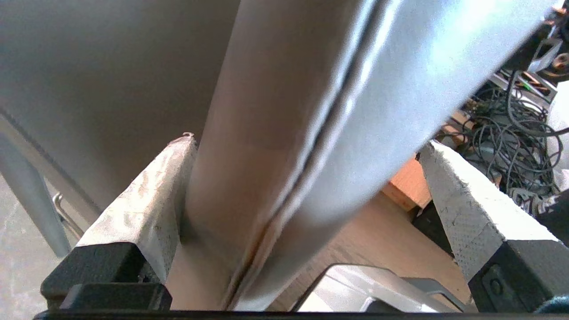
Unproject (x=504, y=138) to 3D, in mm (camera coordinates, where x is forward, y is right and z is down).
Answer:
(874, 669, -85)

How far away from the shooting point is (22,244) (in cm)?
62.8

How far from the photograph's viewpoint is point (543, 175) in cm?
84.5

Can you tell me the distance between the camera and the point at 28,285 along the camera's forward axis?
588 mm

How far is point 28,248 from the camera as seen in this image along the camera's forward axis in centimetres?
62.8

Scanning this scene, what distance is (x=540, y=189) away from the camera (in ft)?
2.744

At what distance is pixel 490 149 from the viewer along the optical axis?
0.877 meters

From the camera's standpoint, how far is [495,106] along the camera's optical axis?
0.933 m

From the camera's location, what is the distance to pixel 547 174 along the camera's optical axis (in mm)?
841

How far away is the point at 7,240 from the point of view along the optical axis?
0.622 m

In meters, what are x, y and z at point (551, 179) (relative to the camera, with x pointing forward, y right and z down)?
(0.838, 0.782, 0.041)
